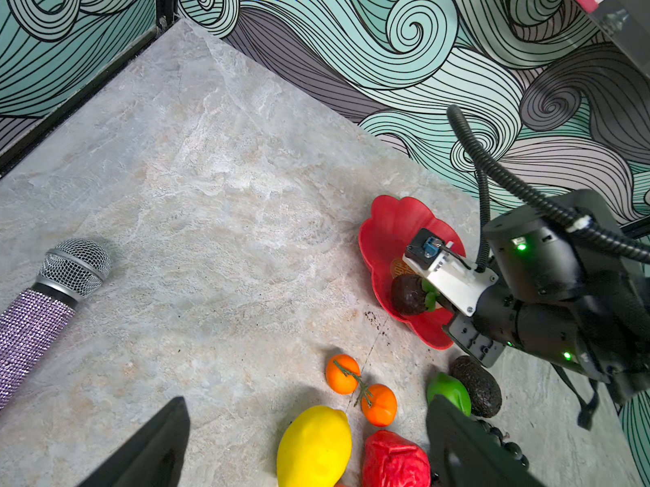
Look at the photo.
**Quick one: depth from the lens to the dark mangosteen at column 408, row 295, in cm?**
Approx. 40.0 centimeters.

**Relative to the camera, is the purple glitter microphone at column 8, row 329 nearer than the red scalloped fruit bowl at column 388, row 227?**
Yep.

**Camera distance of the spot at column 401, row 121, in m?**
Approx. 0.659 meters.

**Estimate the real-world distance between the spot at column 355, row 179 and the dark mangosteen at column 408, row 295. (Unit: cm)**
Approx. 24.8 centimeters.

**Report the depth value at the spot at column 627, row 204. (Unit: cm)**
Approx. 74.2 centimeters.

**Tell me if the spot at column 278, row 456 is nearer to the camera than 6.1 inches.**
Nope.

